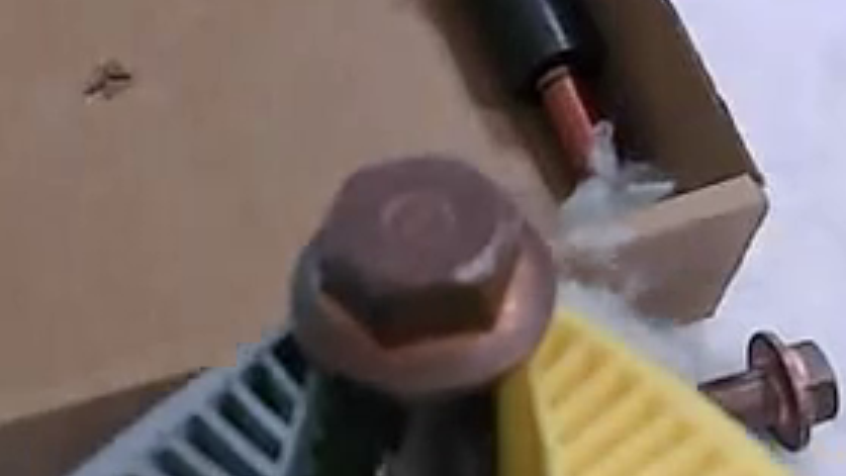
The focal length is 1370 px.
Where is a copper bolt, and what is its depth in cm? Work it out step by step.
Pixel: (777, 398)
Endpoints: (746, 355), (814, 423)
Apparent span = √((814 − 746)² + (423 − 355)²) = 96 px
Actual span ≈ 1.8 cm
Depth = focal length × actual span ÷ apparent span = 1370 × 1.8 ÷ 96 = 25.7 cm
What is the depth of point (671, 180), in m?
0.27
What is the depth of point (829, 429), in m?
0.26
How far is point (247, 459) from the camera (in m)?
0.10
